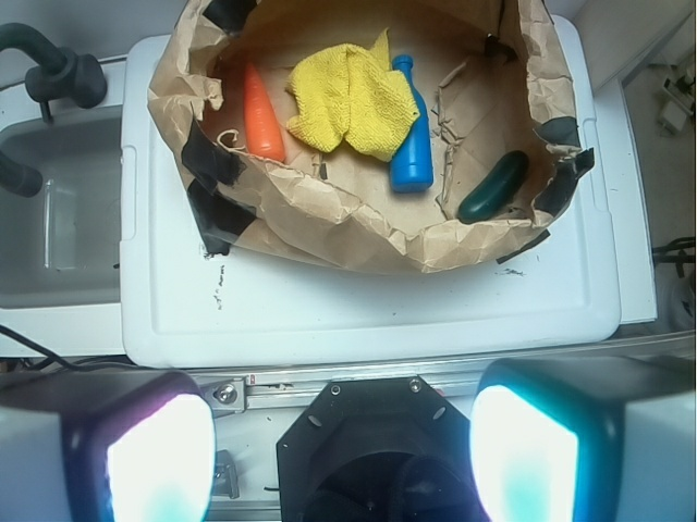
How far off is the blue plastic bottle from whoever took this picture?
27.7cm
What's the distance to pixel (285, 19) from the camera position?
29.0cm
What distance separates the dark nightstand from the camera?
not in view
